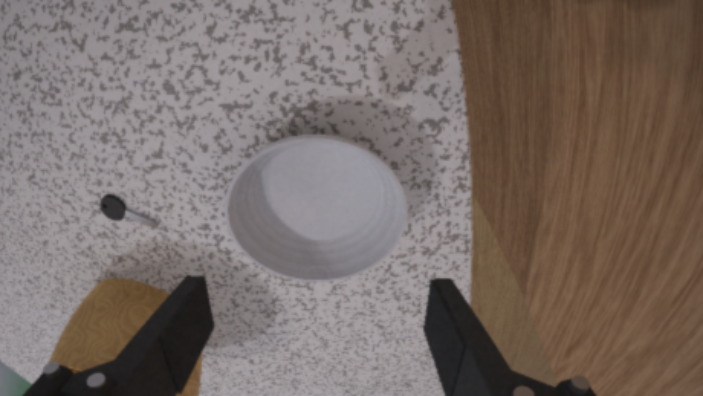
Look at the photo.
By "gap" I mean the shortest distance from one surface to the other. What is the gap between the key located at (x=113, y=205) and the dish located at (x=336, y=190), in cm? 6.7 cm.
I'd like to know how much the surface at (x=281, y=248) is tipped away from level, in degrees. 55°.
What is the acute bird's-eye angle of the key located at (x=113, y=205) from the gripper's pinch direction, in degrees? 29°.
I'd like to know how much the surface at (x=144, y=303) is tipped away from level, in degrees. 80°.
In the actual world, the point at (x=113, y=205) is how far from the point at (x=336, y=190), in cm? 15.2 cm.
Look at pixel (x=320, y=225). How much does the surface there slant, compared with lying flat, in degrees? 0°.
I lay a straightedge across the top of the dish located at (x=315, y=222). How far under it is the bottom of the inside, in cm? 2.3 cm.
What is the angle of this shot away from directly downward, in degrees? 36°.
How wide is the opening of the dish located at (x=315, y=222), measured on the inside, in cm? 9.5 cm.
